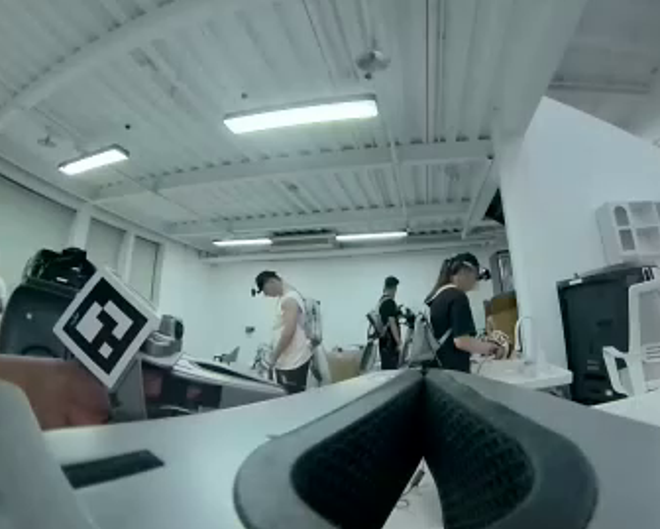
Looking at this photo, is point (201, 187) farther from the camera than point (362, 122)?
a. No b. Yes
b. Yes

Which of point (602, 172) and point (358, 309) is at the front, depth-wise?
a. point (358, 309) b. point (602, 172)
b. point (602, 172)

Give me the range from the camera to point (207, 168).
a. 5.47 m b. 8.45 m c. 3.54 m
c. 3.54 m

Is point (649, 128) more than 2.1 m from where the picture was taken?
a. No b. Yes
b. Yes

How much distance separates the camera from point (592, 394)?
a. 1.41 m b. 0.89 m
a. 1.41 m

